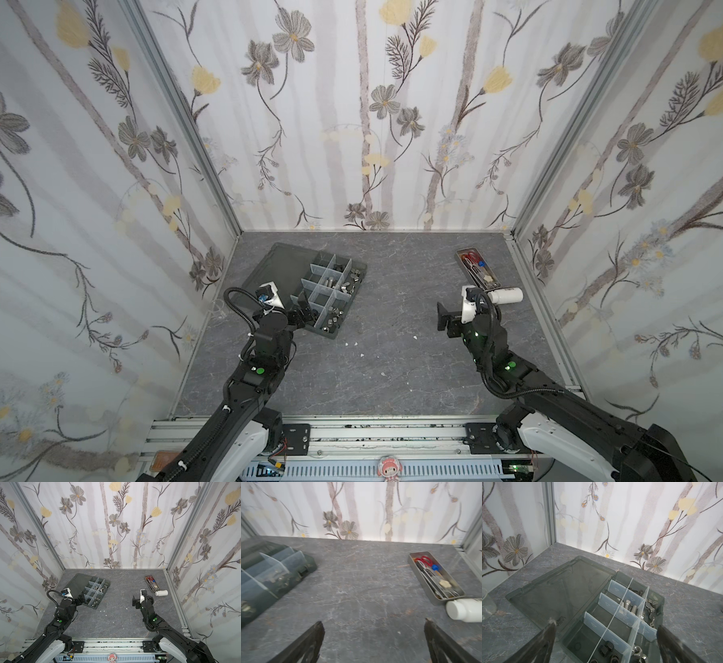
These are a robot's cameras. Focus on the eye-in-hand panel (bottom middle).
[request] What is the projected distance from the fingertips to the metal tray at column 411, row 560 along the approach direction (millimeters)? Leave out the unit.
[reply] 289
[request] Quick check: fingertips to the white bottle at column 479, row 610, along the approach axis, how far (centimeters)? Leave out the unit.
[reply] 10.0
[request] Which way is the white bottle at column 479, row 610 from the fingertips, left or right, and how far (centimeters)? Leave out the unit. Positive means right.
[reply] 23.7
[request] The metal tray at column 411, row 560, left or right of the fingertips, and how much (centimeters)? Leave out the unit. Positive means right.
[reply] 14.5
